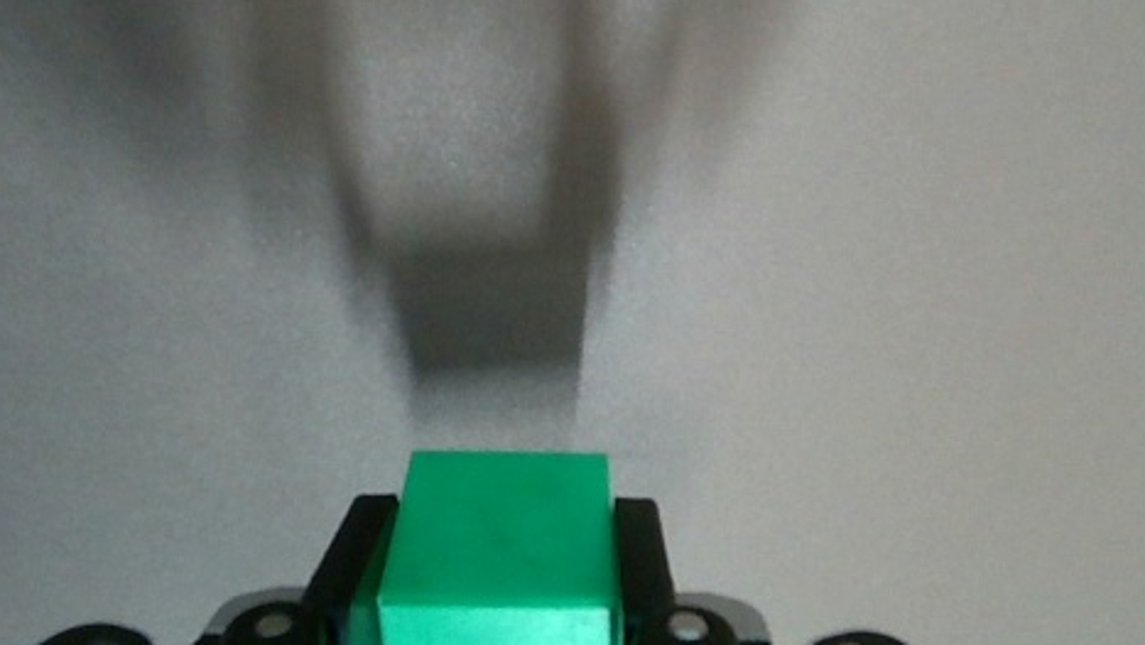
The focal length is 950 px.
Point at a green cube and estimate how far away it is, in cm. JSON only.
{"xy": [498, 602], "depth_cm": 13.0}
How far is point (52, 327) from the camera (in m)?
0.184
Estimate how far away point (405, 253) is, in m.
0.179
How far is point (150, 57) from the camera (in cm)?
15.6
